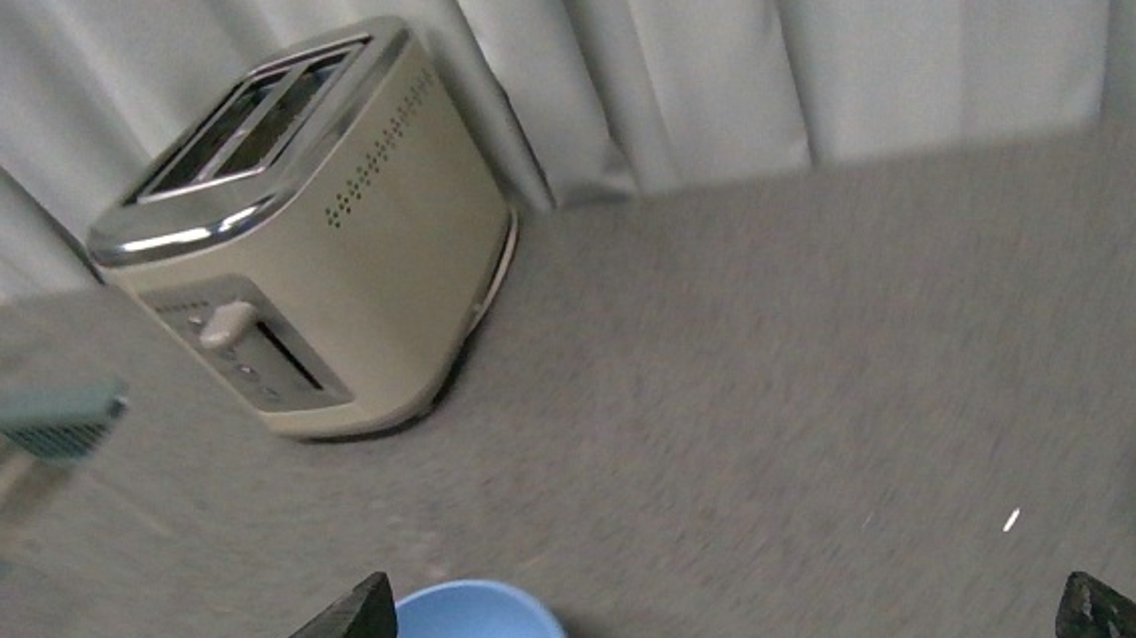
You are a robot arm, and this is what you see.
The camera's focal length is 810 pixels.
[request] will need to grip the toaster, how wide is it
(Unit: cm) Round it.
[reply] 22 centimeters
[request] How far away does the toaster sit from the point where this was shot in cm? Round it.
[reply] 44 centimeters
